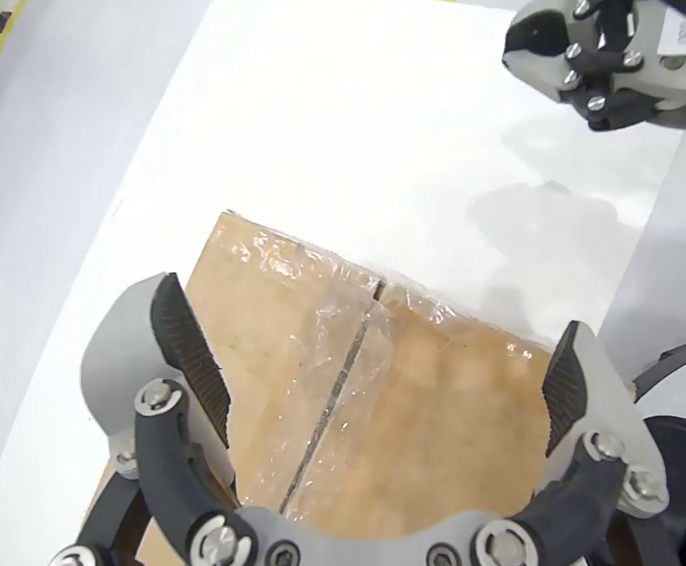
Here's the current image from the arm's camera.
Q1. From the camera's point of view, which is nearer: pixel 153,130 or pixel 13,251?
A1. Pixel 153,130

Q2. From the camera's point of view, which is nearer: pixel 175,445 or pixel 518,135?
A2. Pixel 175,445

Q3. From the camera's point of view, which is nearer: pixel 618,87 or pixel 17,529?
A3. Pixel 618,87

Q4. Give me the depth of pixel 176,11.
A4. 1.529 meters

